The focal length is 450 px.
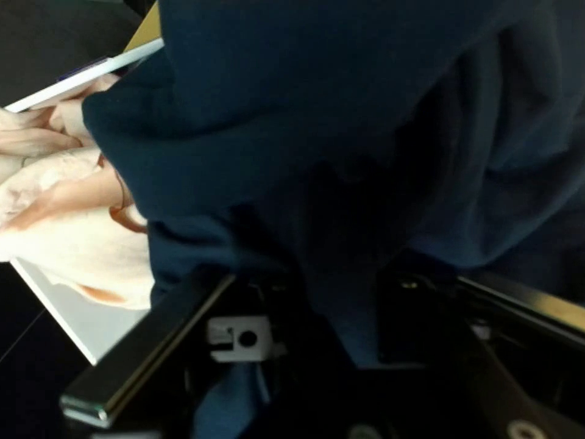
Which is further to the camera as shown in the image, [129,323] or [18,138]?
[129,323]

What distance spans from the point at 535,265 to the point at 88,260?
0.799 ft

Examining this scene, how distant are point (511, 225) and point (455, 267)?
0.021m

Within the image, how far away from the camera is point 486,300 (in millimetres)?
128

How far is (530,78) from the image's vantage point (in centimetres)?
12.8

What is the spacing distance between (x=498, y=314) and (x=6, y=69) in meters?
1.163

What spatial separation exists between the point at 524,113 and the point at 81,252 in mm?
248

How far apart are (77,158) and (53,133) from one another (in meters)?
0.055

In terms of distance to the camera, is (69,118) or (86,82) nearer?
(86,82)

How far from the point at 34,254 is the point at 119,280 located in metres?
0.056

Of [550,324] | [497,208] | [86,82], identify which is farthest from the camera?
[86,82]

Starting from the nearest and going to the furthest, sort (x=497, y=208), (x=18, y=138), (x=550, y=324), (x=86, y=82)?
(x=550, y=324)
(x=497, y=208)
(x=86, y=82)
(x=18, y=138)

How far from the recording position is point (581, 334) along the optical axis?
11.1cm

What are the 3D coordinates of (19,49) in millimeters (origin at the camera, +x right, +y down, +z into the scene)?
(-596, -372, 939)

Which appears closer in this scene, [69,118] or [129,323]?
[69,118]

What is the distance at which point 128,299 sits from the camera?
31.4 centimetres

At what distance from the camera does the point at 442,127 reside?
0.123 meters

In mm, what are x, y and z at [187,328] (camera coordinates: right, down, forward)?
(-26, 27, 108)

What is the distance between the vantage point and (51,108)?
0.277 meters

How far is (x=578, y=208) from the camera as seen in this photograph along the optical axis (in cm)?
15.7

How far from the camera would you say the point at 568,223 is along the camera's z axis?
0.156 m

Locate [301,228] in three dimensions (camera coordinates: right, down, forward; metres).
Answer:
(0.002, 0.003, 0.127)

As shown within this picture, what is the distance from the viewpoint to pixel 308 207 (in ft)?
0.419
